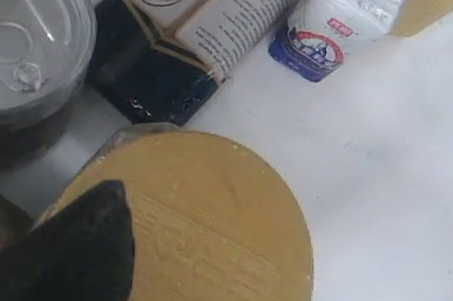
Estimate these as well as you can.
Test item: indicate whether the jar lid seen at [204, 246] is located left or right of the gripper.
Left.

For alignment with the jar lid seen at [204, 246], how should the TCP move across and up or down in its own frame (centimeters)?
Left by 3.7 centimeters; down by 5.2 centimeters.

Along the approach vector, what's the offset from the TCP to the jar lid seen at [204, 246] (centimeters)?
6.0 centimeters.

